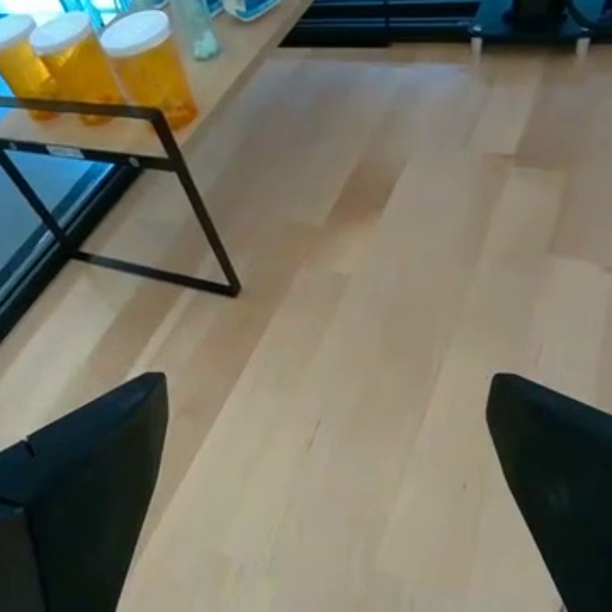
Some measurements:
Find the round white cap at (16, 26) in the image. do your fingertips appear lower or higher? In the image, the fingertips appear lower than the round white cap at (16, 26).
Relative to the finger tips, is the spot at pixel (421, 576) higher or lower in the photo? The spot at pixel (421, 576) is lower in the photo.
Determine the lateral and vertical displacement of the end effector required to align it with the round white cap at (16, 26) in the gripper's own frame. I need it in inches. The gripper should go 7.9 in left and 4.5 in up.
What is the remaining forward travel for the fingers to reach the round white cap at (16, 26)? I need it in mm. 347 mm ahead.
